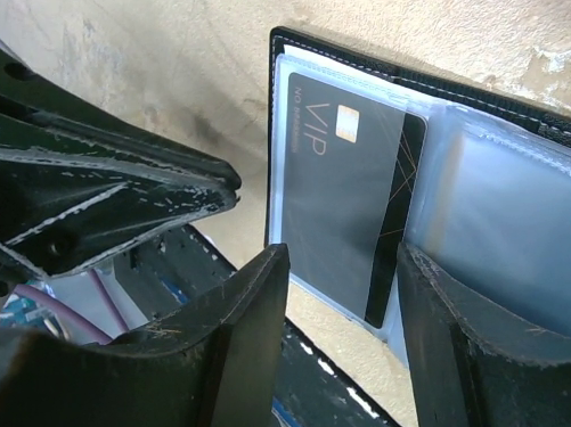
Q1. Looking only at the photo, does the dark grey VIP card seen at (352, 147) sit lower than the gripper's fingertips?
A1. no

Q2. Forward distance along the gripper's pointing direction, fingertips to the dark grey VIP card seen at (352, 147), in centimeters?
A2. 2.7 centimeters

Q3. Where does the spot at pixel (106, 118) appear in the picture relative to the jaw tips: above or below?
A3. above

